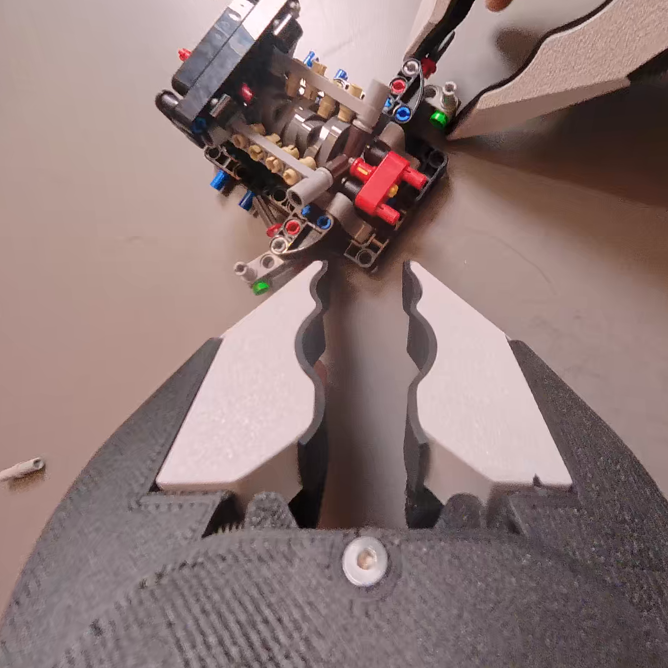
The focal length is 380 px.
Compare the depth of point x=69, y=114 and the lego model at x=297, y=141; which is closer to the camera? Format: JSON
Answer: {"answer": "lego model at x=297, y=141"}
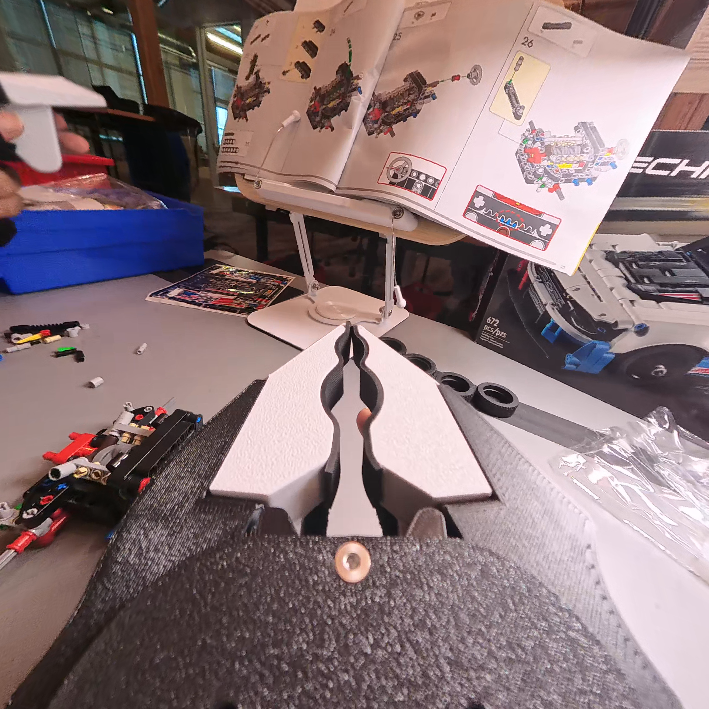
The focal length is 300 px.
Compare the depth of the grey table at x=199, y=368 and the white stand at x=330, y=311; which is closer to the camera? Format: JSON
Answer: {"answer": "grey table"}
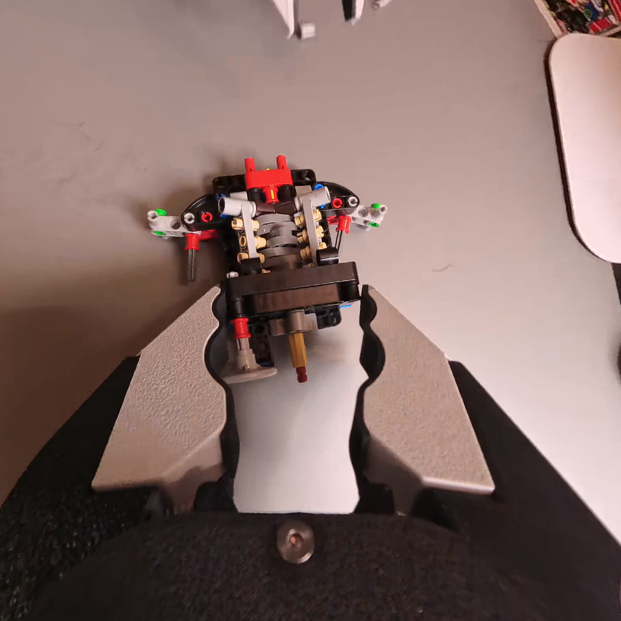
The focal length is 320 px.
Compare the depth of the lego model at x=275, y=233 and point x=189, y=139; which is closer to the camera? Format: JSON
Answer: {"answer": "lego model at x=275, y=233"}
